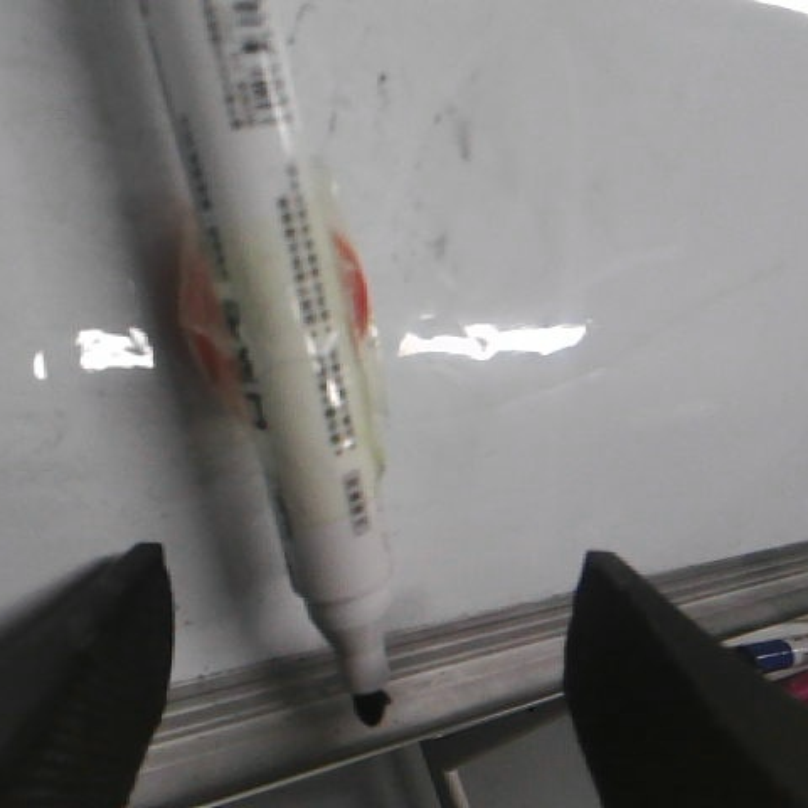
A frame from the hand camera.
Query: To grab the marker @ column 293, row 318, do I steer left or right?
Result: Left
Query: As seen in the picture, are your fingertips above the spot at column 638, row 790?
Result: Yes
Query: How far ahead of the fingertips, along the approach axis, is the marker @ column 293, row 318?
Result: 5 millimeters
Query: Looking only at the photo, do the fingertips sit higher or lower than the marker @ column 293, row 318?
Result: Lower
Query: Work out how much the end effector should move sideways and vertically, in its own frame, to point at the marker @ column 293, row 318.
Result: 10 millimeters left, 40 millimeters up
